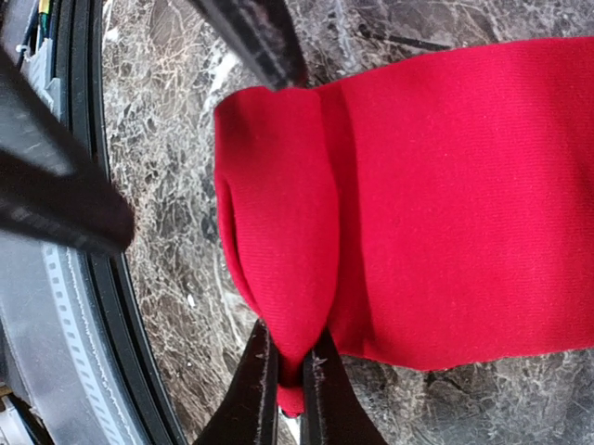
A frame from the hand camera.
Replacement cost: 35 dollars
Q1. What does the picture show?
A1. A close-up of red cloth being pinched by black gripper fingers over a speckled grey surface.

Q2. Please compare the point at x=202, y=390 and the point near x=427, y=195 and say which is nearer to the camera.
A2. Looking at the point at x=202, y=390 and the point near x=427, y=195, the camera sits closer to the point near x=427, y=195.

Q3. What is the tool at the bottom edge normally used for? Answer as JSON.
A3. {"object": "gripper", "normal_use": "grasping and holding things"}

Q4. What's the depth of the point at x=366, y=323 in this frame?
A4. Along the camera's viewing axis, the point at x=366, y=323 is 8.2 cm out.

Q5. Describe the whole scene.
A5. A piece of red fabric lies on a mottled grey, stone-like surface, with one part bunched up and pinched between black gripper fingers at the bottom. Dark, blurry pointed shapes reach in from the top and left. Along the left edge is a greyish object with a black ridged border.

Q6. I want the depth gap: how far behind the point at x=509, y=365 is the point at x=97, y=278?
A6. Taking the point at x=509, y=365 as the reference, the point at x=97, y=278 is farther away by 9.3 cm.

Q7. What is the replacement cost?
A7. 35 dollars

